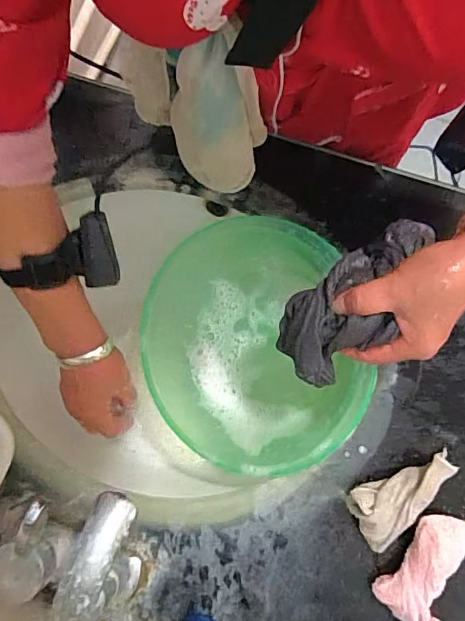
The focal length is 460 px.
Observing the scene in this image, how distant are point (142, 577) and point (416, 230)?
399 millimetres

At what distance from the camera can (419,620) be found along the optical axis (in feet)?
1.319

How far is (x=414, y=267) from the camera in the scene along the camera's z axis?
0.335 metres

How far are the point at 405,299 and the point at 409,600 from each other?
27.2 cm

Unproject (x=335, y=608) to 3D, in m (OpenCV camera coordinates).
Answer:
(0.096, 0.277, 0.429)

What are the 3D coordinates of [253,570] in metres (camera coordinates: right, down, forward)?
(0.020, 0.245, 0.435)

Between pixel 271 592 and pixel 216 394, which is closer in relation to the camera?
pixel 271 592

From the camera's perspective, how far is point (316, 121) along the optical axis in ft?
1.414

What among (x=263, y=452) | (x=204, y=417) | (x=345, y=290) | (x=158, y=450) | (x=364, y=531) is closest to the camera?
(x=345, y=290)

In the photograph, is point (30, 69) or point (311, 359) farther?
point (311, 359)

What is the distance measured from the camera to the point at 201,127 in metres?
0.393

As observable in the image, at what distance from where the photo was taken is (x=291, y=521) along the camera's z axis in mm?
444

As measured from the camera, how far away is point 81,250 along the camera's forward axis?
429mm

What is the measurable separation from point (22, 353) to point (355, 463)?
0.429 meters

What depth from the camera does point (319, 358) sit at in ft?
1.264

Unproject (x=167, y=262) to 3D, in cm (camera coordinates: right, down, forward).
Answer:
(-6.9, -5.1, 49.1)

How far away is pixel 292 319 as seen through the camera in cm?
39.1

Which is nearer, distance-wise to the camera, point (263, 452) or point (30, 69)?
point (30, 69)

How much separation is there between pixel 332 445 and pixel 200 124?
11.92 inches

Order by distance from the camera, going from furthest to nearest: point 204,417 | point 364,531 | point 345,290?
point 204,417 → point 364,531 → point 345,290

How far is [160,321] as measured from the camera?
51.1cm

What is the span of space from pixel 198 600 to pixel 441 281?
1.175ft

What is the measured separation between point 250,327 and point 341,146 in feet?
0.743
